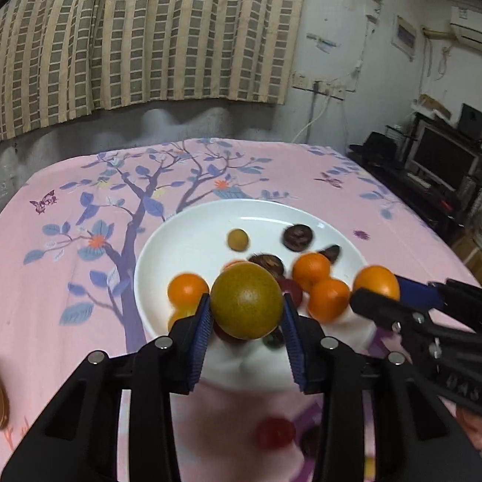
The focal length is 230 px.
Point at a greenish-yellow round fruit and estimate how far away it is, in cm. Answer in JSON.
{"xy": [246, 299], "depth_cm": 11.6}
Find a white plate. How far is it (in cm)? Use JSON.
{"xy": [190, 241], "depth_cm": 27.3}
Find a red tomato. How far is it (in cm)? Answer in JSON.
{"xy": [274, 432], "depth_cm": 12.1}
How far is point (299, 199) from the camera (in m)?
0.402
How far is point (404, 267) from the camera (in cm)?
29.3
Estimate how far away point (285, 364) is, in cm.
17.7
